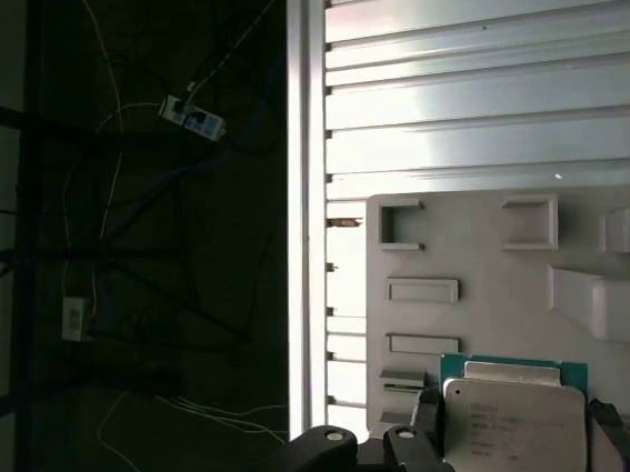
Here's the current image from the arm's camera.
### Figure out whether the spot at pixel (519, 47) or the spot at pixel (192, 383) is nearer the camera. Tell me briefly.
The spot at pixel (519, 47), I think.

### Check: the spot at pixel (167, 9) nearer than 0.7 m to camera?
no

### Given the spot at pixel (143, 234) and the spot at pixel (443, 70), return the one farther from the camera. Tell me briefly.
The spot at pixel (143, 234) sits farther back.

